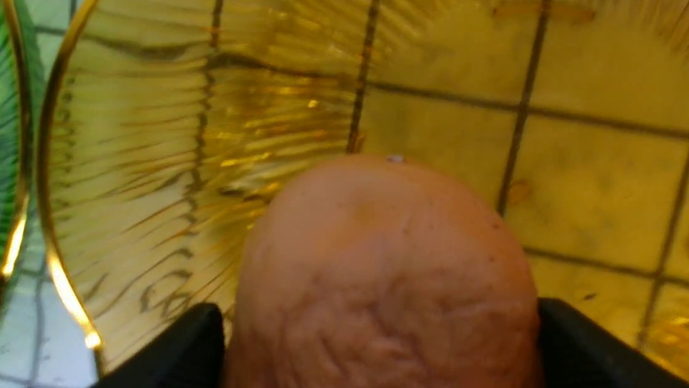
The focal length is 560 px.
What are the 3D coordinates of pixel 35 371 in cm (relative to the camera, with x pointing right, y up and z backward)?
(-11.1, -6.4, -20.5)

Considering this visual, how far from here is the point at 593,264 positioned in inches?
6.69

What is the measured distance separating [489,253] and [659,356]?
110 millimetres

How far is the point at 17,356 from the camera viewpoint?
8.10 inches

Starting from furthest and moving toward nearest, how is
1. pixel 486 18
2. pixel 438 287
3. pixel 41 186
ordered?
pixel 41 186
pixel 486 18
pixel 438 287

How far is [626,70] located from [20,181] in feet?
0.625

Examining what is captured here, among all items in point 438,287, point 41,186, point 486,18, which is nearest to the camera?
point 438,287

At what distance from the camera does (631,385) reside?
0.080 m

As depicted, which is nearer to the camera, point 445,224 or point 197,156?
point 445,224

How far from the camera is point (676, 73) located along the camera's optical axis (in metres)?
0.159

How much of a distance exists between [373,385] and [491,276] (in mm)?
26

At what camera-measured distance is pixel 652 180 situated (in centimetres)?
16.4

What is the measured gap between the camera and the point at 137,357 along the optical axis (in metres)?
0.093

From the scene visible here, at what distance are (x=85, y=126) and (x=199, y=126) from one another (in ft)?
0.109

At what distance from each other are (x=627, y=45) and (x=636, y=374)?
0.363ft

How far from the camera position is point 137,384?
8.5 centimetres

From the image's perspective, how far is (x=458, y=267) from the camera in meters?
0.092

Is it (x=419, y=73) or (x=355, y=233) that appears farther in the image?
(x=419, y=73)

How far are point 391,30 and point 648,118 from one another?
0.079 metres

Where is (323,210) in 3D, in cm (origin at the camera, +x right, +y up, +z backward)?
(-0.4, -0.3, -9.8)

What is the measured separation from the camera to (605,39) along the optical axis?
0.161m

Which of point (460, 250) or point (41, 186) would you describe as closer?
point (460, 250)

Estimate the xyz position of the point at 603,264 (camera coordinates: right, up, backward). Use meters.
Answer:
(0.078, -0.022, -0.169)
